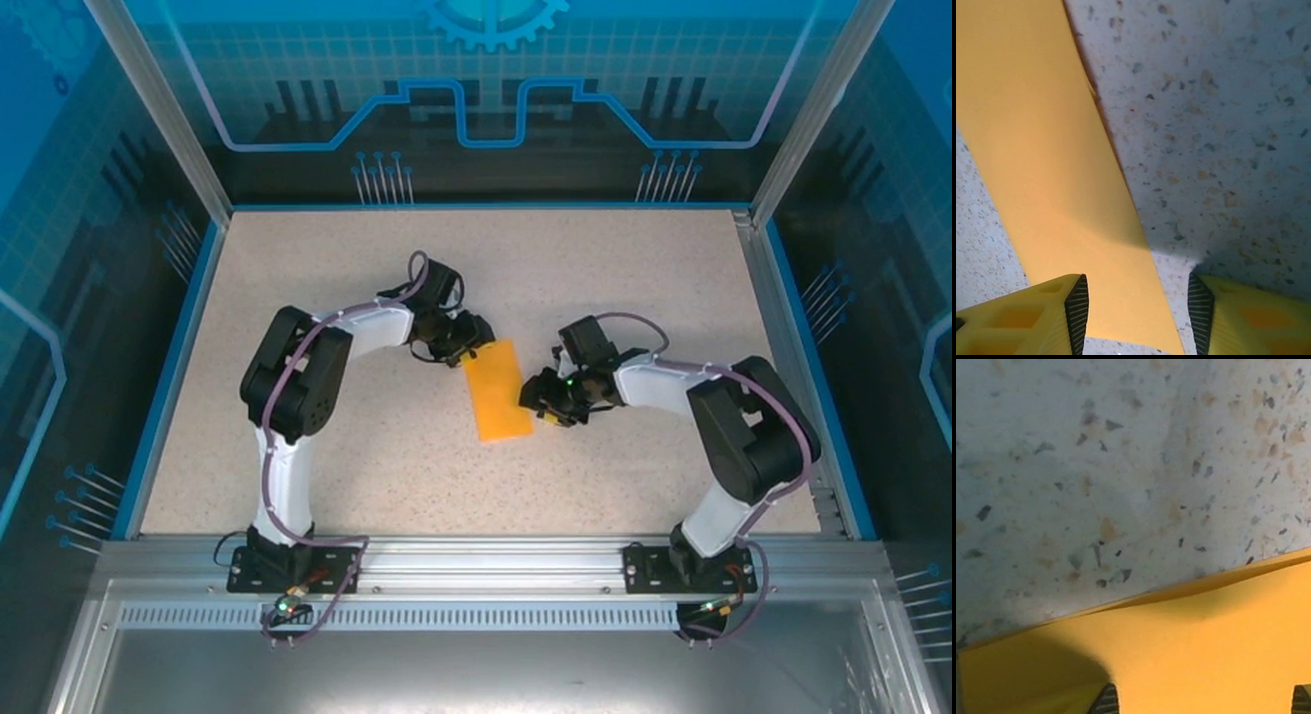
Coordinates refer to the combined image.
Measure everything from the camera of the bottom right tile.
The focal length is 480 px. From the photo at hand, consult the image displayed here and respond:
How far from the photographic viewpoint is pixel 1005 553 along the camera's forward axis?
7.4cm

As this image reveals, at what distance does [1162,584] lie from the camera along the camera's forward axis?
9.1 centimetres

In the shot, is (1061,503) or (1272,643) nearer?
(1061,503)

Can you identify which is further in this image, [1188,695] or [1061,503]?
[1188,695]

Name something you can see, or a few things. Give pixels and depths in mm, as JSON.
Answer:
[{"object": "speckled tabletop", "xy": [1294, 386], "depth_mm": 89}]

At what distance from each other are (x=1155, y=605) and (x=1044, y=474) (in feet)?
0.113

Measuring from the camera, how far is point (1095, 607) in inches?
3.37

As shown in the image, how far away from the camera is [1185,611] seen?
3.78 inches

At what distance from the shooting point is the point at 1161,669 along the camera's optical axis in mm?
99

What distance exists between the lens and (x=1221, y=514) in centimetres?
9.2

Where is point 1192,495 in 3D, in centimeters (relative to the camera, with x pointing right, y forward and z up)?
(1.1, 8.7, 0.8)

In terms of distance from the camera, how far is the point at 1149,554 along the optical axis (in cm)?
8.7

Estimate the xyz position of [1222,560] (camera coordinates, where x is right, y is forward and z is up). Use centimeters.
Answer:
(1.9, 9.7, -0.5)

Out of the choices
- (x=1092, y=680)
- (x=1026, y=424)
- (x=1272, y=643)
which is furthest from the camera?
(x=1272, y=643)

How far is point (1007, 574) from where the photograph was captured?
0.246 feet

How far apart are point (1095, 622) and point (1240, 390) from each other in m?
0.049

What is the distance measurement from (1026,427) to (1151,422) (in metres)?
0.020

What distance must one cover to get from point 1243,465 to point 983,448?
0.048m
